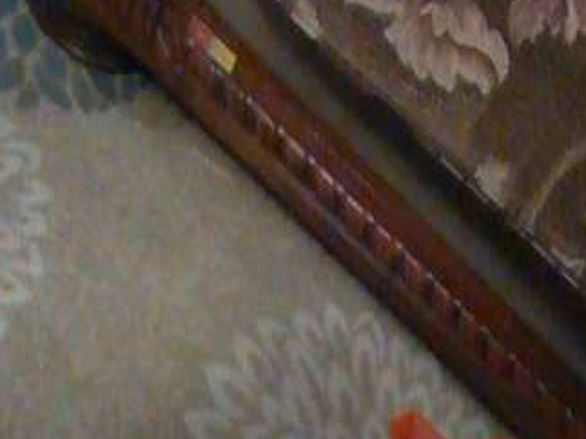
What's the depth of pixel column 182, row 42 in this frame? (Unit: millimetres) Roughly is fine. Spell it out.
six hundred fifty-seven millimetres
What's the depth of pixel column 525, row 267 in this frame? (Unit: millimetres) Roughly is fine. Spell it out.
six hundred four millimetres
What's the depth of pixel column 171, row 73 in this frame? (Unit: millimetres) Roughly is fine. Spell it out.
six hundred seventy-eight millimetres
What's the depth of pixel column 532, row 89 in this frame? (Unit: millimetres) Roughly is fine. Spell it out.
four hundred fifty-five millimetres
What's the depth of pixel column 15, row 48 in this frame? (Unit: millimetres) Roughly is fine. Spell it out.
seven hundred twenty-four millimetres
